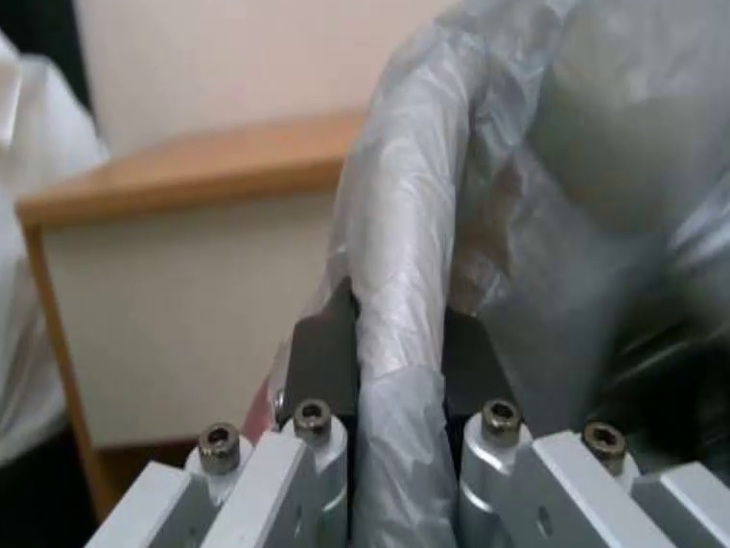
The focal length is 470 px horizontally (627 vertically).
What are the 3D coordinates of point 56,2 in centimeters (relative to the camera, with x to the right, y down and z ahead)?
(-38.5, -25.4, 57.4)

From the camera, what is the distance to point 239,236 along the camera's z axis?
336mm

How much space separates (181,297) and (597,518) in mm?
329

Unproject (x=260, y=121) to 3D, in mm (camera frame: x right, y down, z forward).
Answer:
(-146, -159, 655)

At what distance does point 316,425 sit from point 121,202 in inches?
11.00

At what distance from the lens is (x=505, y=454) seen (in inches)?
3.64

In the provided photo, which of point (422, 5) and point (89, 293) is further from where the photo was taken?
point (422, 5)

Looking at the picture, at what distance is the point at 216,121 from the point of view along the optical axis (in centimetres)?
65.5

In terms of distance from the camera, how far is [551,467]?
0.079 metres

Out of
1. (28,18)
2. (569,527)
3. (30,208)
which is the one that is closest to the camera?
(569,527)

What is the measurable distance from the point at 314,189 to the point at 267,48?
371mm

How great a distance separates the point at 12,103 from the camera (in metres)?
0.421

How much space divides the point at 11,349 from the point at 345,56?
45.4 centimetres

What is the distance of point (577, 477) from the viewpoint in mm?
76

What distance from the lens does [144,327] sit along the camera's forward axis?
1.175 ft

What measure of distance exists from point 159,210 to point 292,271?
0.324 ft

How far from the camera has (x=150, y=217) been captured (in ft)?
1.086

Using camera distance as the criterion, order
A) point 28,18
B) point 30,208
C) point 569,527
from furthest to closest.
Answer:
point 28,18, point 30,208, point 569,527

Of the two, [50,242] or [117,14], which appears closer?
[50,242]

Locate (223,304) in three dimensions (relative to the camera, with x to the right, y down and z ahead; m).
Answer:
(-0.108, 0.017, 0.352)

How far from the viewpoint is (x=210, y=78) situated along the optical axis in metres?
0.641

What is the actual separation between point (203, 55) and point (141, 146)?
0.445 feet
